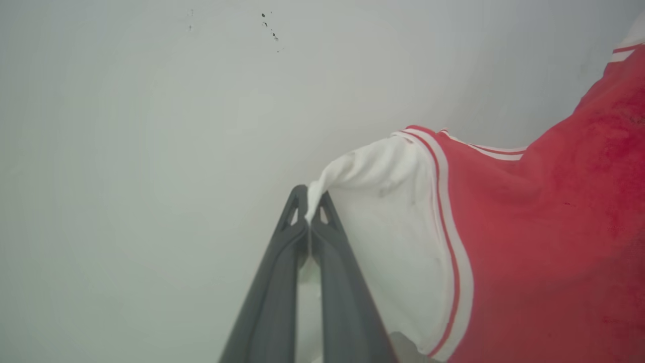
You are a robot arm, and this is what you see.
Input: the spot at (164, 134) further than 14 centimeters from cam
Yes or no?
Output: Yes
Input: what's the real distance the spot at (140, 163) to the spot at (148, 188)
In cm, please.
Output: 3.4 centimeters
Input: 17 centimeters — is the spot at (237, 149) closer than that to the camera? Yes or no?
Output: No
Input: Give me the range from the camera to the spot at (148, 188). In cm, please.
Output: 31.7 centimeters
Input: If I'm looking through this camera, how far away is the spot at (282, 82) in cm?
Output: 34.5 centimeters
Input: The spot at (149, 185) is less than 50 centimeters from camera, true? Yes or no?
Output: Yes
